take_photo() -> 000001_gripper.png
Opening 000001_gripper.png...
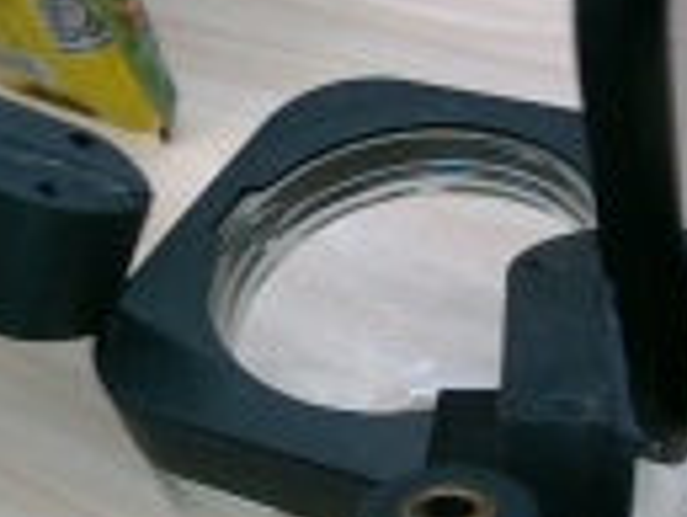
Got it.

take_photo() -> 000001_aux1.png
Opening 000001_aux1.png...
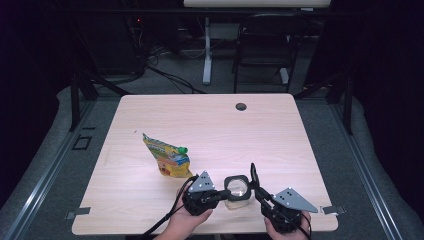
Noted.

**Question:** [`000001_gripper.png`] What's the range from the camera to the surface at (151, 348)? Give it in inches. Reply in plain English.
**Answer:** The estimated depth of the surface at (151, 348) from the camera is 6.0 in.

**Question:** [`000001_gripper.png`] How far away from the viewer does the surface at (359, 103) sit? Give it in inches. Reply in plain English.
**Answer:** The range from the camera to the surface at (359, 103) is 7.2 in.

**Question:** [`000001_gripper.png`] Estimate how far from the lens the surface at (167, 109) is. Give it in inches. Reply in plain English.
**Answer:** The image puts the surface at (167, 109) at a depth of 13.0 in.

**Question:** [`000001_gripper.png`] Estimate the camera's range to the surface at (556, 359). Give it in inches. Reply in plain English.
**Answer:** In camera coordinates, the surface at (556, 359) has a depth of 3.3 in.

